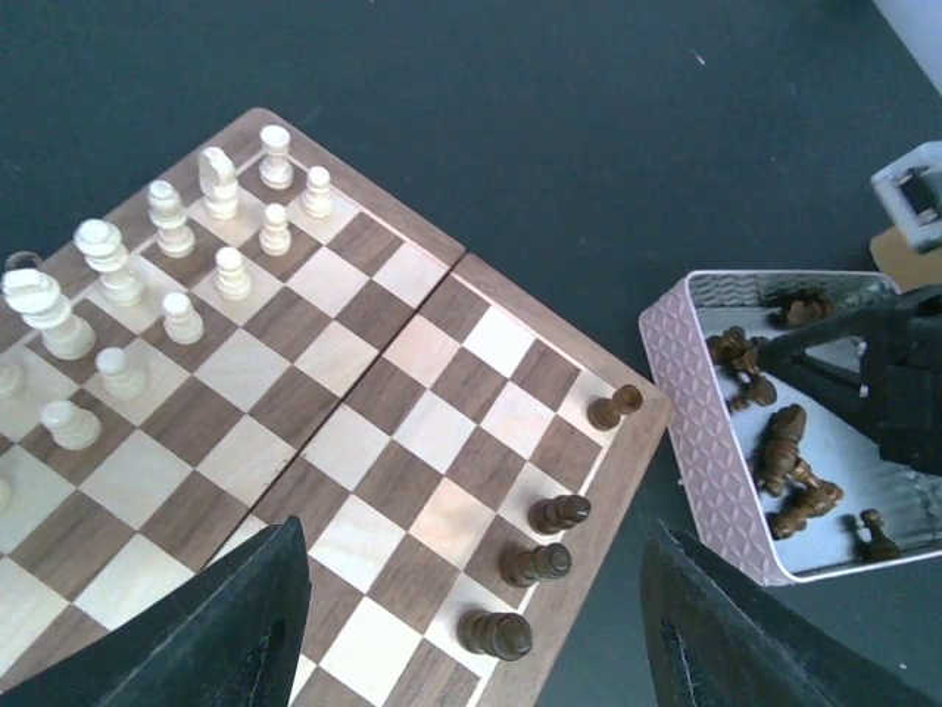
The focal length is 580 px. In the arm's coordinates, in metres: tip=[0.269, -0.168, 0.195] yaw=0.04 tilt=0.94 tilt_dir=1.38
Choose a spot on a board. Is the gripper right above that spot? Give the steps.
Board: pixel (417, 442)
Where the gripper would land: (360, 606)
Error right in the picture ~ 0.019 m
Error up in the picture ~ 0.071 m
Picture right, in the arm's axes = (cos(yaw), sin(yaw)) = (cos(0.04), sin(0.04)) = (0.999, 0.040)
Picture up, in the arm's axes = (-sin(yaw), cos(yaw)) = (-0.040, 0.999)
Move = error right * picture right + error up * picture up = 0.019 * (0.999, 0.040) + 0.071 * (-0.040, 0.999) = (0.016, 0.072) m
Goal = tip + move = (0.269, -0.168) + (0.016, 0.072) = (0.285, -0.096) m
Length of the move = sqrt(0.016**2 + 0.072**2) = 0.074 m
Lined up (within 0.02 m)? 0.074 >= 0.02, so no
